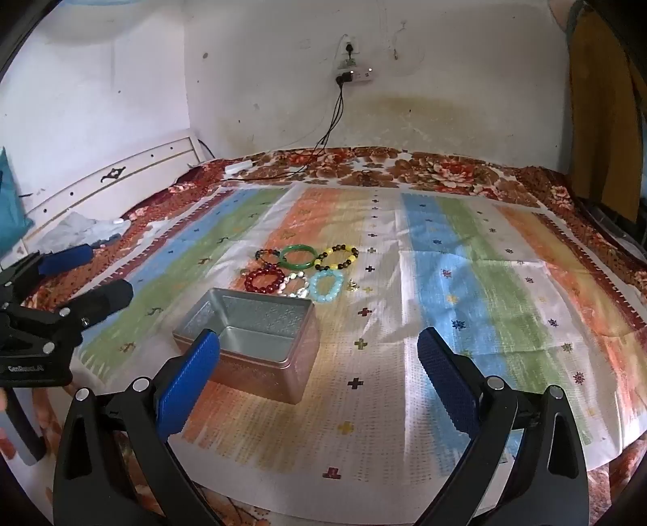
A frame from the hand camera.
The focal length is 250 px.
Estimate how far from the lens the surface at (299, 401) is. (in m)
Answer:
0.226
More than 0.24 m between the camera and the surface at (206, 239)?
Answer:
Yes
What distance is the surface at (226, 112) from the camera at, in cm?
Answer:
111.5
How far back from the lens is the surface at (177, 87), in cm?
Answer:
99.2
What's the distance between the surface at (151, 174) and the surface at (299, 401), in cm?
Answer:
124.1
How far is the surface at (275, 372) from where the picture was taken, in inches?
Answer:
7.9
